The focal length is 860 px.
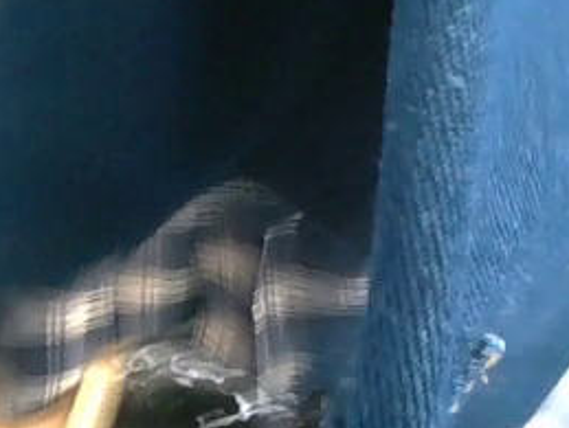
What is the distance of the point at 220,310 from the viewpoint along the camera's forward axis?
660 mm

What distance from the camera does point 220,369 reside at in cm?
73.8

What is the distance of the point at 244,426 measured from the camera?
71.4 cm

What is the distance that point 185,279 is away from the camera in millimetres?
613

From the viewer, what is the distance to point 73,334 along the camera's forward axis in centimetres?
58.7

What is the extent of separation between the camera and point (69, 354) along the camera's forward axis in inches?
23.60
